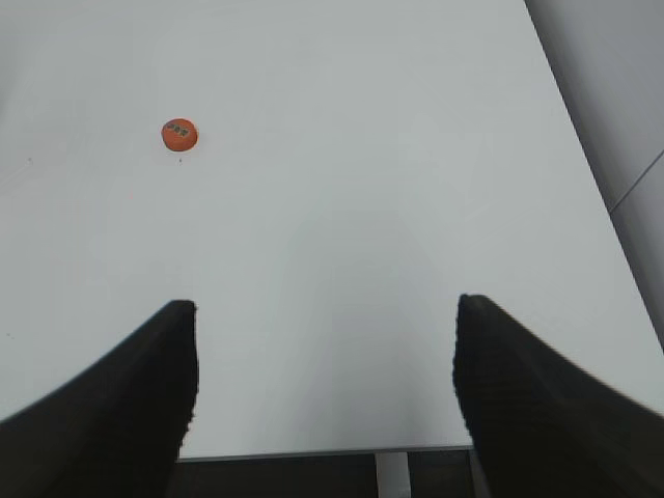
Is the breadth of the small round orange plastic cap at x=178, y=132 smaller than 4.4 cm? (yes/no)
yes

